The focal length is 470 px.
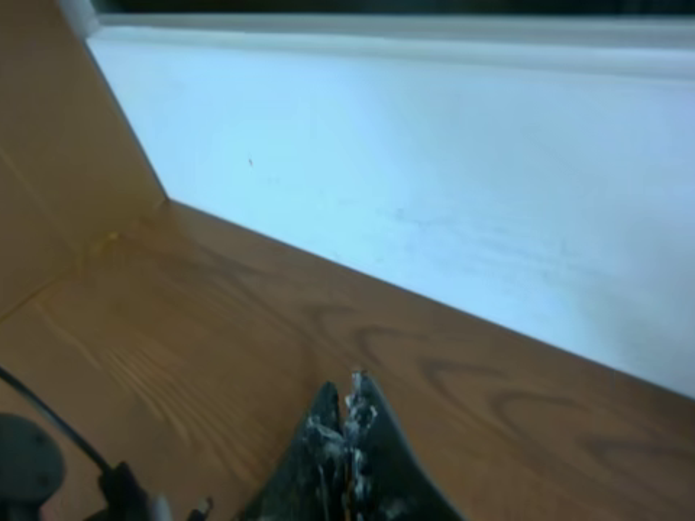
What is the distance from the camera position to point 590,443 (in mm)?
518

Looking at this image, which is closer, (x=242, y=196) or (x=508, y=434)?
(x=508, y=434)

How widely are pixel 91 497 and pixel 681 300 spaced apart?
0.697 meters

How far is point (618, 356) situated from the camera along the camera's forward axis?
0.562m

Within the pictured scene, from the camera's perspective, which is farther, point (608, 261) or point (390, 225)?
point (390, 225)

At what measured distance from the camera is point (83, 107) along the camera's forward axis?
844mm

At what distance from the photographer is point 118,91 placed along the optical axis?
2.839 ft

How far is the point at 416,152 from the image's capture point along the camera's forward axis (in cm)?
54.3

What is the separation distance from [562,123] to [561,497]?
371mm

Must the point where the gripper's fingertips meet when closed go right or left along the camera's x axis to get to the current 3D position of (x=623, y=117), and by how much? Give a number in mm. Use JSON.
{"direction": "right", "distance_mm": 230}

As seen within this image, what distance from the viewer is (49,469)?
0.256 metres

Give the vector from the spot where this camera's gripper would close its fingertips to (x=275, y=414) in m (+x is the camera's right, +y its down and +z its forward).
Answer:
(-0.091, 0.167, 0.517)

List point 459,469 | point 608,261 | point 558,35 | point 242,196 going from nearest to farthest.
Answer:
point 558,35 < point 608,261 < point 459,469 < point 242,196

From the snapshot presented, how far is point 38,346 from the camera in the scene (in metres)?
0.784

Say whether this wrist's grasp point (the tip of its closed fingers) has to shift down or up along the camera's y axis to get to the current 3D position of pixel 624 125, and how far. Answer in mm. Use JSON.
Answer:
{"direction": "up", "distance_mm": 147}

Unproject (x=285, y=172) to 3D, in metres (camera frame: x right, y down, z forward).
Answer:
(-0.095, -0.135, 0.723)

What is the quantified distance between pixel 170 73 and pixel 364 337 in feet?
1.672

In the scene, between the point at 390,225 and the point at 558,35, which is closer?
the point at 558,35

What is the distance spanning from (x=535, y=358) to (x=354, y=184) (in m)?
0.327

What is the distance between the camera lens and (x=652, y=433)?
20.28 inches

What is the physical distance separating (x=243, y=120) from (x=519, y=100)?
41.2 centimetres

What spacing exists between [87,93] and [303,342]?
61.0 cm

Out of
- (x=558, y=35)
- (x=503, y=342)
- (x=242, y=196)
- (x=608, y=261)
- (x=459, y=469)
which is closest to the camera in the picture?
(x=558, y=35)

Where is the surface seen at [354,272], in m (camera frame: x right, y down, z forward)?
(0.010, 0.020, 0.779)

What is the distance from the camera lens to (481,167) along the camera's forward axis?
50.4 cm

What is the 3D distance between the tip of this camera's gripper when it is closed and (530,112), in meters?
0.416

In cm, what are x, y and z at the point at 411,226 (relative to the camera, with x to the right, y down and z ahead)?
(8.6, -4.5, 63.1)
